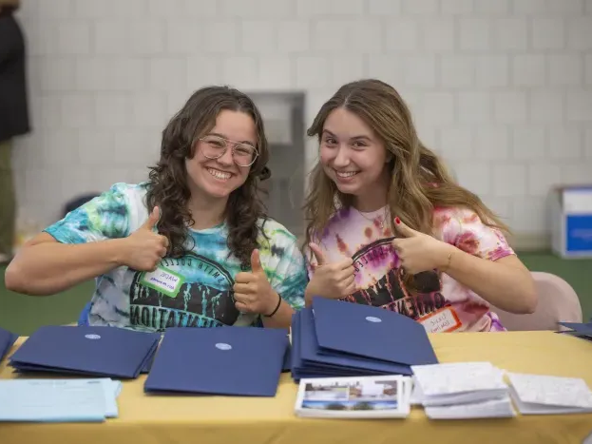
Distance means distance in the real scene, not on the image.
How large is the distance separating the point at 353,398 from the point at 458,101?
4994 millimetres

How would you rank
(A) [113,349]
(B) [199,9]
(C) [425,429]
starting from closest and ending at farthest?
(C) [425,429], (A) [113,349], (B) [199,9]

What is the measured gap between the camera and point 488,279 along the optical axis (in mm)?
2036

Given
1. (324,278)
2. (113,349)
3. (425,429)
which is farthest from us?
(324,278)

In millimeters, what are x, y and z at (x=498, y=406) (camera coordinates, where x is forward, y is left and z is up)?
(1459, -331, -302)

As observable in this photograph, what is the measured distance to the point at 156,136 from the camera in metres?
6.21

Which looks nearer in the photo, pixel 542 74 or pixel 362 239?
pixel 362 239

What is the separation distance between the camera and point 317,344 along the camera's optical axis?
5.46 feet

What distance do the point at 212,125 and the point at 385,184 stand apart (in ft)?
1.60

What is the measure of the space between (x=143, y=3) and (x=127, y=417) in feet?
16.5

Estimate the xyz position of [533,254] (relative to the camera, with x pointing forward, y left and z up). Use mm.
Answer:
(6261, -1668, -227)

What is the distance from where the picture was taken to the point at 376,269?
2.28 metres

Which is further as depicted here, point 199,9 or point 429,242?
point 199,9

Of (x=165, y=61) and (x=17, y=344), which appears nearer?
(x=17, y=344)

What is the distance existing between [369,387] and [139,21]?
16.4 ft

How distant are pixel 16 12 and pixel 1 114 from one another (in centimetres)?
74

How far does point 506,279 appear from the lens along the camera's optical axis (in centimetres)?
204

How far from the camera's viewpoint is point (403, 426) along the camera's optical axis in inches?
57.1

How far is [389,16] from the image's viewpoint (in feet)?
20.1

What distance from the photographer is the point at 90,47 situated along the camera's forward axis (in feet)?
20.1

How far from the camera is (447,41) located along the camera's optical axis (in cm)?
618

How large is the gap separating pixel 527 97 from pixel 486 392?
16.8 ft

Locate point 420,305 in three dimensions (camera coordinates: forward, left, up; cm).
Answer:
(225, -31, -21)
